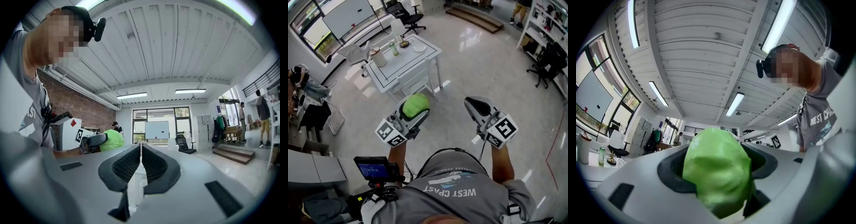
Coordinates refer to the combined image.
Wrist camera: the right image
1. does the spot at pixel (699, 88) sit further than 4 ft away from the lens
yes
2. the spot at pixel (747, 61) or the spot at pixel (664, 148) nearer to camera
the spot at pixel (747, 61)
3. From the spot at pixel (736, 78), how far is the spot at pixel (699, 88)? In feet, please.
3.8 ft
